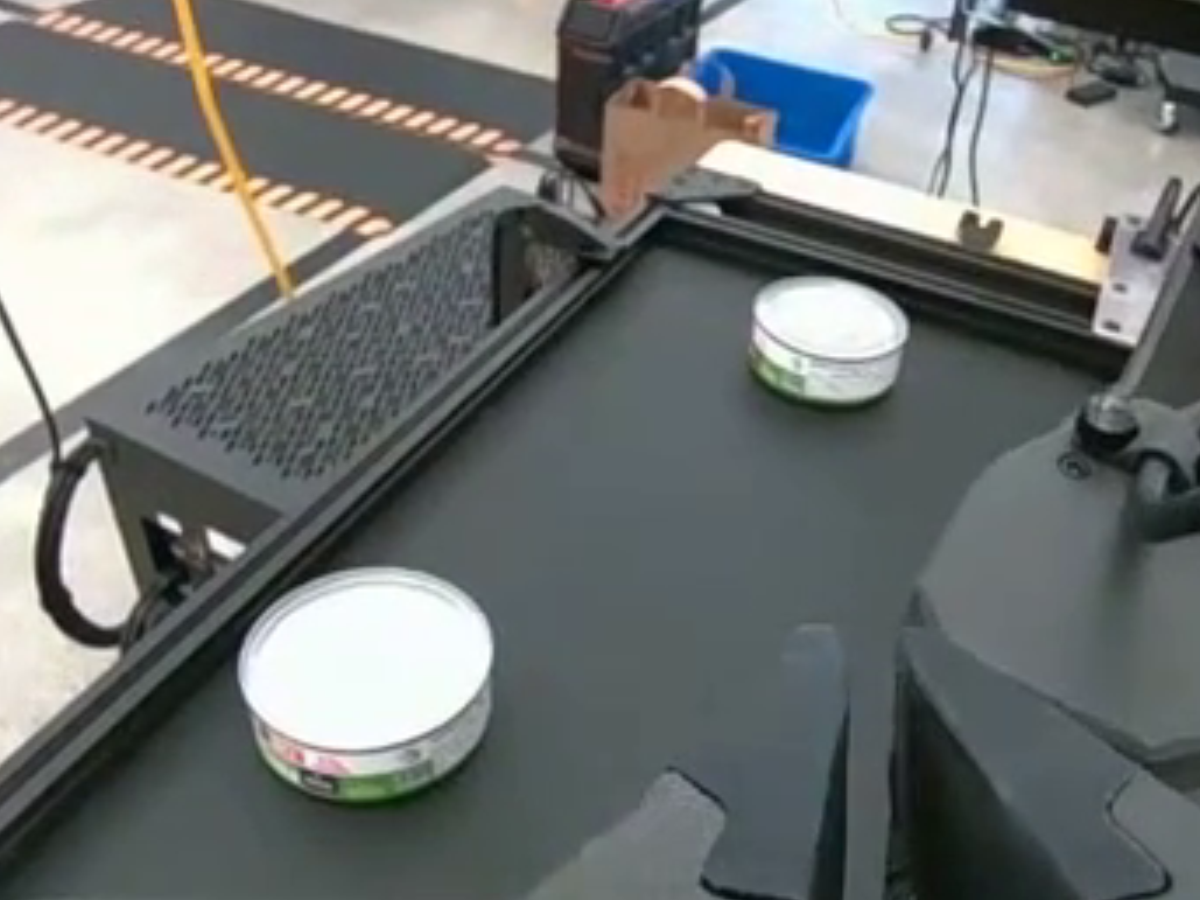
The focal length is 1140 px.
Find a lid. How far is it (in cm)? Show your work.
Position in the image: (369, 656)
Opposite edges: (239, 660), (491, 660)
Size in the image = 491 - 239 = 252 px
Real size: about 8.6 cm
Depth = focal length * real size / size in the image = 1140 * 8.6 / 252 = 38.9 cm
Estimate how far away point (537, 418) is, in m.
0.583
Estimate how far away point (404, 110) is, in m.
2.918
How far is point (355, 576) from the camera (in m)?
0.429
